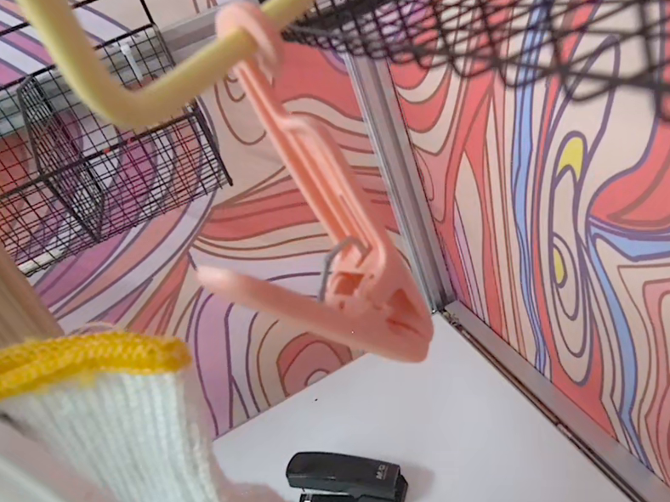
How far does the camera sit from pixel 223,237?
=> Maybe 26.5 inches.
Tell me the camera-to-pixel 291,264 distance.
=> 27.7 inches.
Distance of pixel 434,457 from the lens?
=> Estimated at 20.3 inches.
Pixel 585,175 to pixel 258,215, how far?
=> Roughly 15.3 inches in a straight line.
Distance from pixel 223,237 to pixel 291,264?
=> Roughly 3.3 inches in a straight line.
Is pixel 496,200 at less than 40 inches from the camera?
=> Yes.
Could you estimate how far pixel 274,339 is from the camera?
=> It's 28.5 inches away.
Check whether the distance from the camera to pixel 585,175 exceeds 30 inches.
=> No.
